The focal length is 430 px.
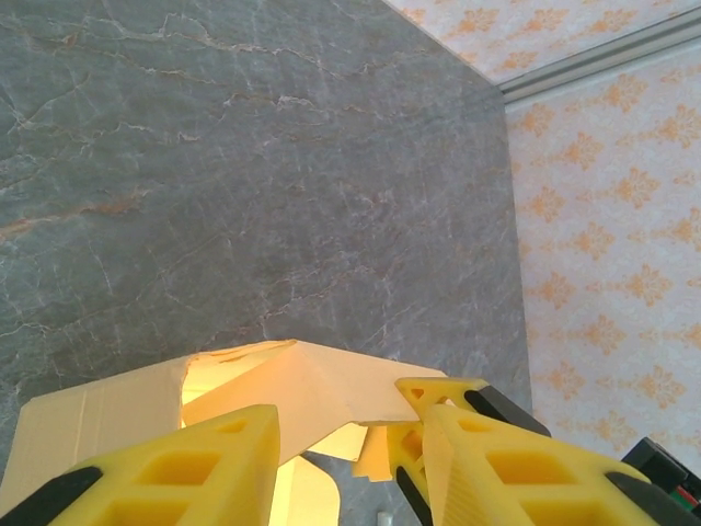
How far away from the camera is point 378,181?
0.42m

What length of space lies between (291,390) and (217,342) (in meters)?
0.15

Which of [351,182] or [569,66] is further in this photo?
[569,66]

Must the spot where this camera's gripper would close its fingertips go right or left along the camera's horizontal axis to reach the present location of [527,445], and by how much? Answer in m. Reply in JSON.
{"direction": "right", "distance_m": 0.029}

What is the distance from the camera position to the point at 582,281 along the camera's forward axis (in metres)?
0.66

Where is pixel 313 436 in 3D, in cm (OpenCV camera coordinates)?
(-0.9, 5.1, 12.7)

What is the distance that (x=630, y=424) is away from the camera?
609 mm

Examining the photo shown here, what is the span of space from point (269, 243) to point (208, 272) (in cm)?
5.4

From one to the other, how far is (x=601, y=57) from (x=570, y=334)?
0.42 m

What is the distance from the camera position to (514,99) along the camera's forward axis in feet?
2.37

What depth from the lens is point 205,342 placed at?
0.875ft

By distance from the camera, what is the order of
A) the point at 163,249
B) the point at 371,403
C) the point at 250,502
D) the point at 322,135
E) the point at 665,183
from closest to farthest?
the point at 250,502, the point at 371,403, the point at 163,249, the point at 322,135, the point at 665,183

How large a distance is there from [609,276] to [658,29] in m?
0.34

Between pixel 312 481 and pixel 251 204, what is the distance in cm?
20.2

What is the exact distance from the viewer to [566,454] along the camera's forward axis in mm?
68

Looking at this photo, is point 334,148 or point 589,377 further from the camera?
point 589,377

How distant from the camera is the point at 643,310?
60.4cm

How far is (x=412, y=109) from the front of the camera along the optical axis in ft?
1.57

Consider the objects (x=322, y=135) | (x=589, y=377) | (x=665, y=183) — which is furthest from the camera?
(x=589, y=377)

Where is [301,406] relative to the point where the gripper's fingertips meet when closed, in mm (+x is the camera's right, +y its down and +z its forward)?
(-15, 11, 44)

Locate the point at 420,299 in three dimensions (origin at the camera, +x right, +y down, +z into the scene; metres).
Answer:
(0.078, 0.037, 0.452)

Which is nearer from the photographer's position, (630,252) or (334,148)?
(334,148)

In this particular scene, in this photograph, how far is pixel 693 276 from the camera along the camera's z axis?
567 mm

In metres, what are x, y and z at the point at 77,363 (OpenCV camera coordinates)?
(-0.134, 0.050, 0.214)

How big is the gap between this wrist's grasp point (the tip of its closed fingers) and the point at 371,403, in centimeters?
6.4

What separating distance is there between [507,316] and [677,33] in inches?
17.22

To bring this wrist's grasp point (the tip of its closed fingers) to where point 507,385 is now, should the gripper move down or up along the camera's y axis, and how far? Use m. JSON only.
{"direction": "down", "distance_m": 0.135}
